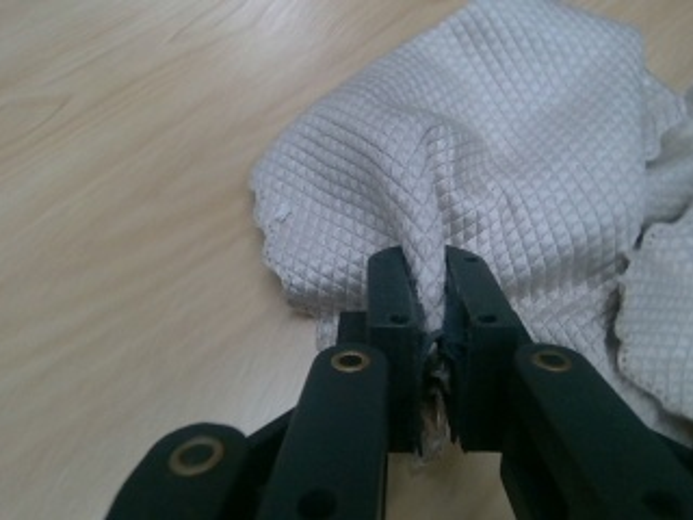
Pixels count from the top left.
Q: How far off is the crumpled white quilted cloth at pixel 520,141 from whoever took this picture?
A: 105 mm
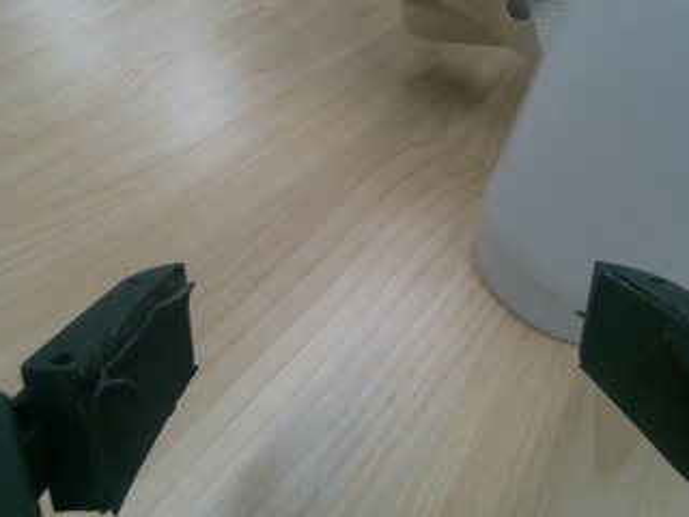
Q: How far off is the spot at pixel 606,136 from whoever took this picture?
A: 125 mm
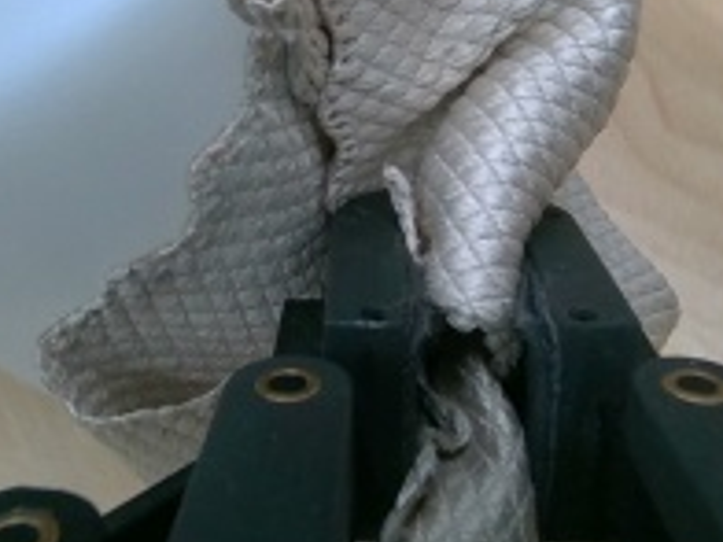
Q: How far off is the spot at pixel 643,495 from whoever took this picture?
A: 70 mm
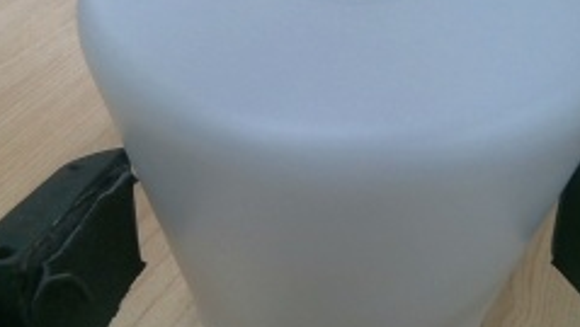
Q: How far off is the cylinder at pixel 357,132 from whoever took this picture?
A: 56 mm
